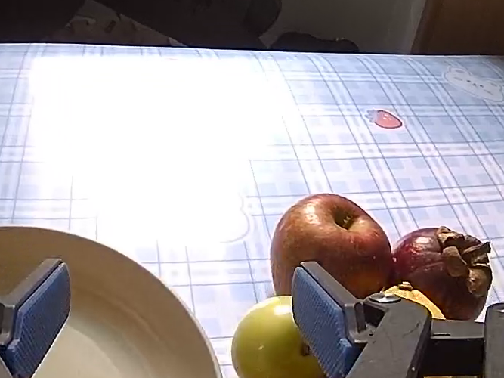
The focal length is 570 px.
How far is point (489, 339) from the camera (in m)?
0.08
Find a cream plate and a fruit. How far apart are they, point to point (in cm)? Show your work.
Cream plate: at (133, 360), depth: about 25.5 cm
Fruit: at (326, 227), depth: about 26.1 cm
Gap across the image: about 11.2 cm
Depth gap = 26.1 - 25.5 = 0.6 cm
Straight-line distance = sqrt(gap across the image^2 + depth gap^2) = sqrt(11.2^2 + 0.6^2) = 11.2 cm
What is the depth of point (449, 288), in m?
0.25
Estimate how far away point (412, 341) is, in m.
0.08
